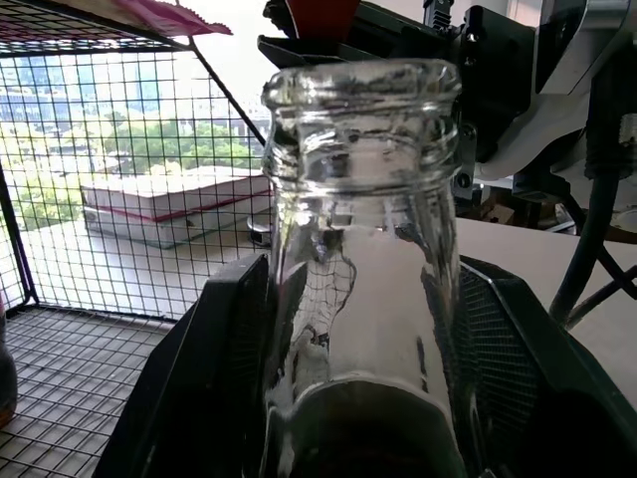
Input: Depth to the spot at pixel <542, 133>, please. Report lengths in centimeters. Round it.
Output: About 15 cm
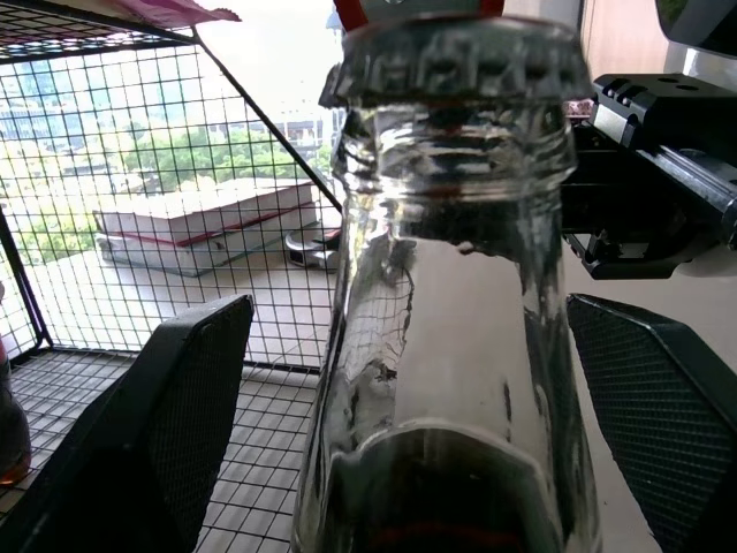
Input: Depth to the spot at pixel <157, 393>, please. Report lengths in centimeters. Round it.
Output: About 6 cm
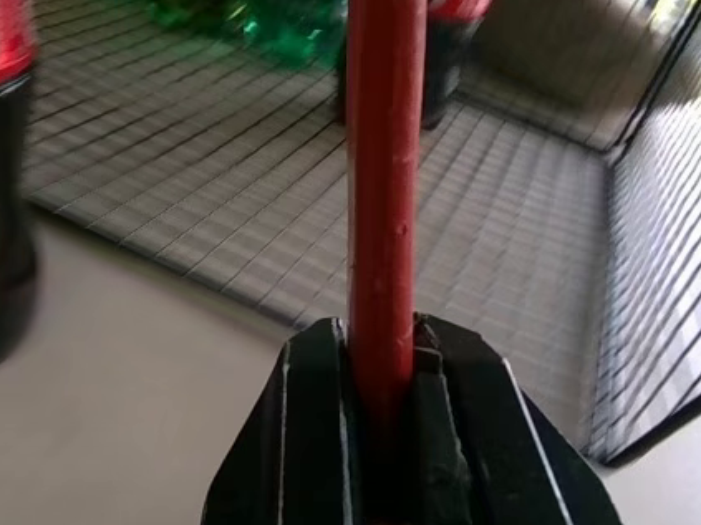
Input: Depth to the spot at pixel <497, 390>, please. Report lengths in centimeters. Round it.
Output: About 7 cm
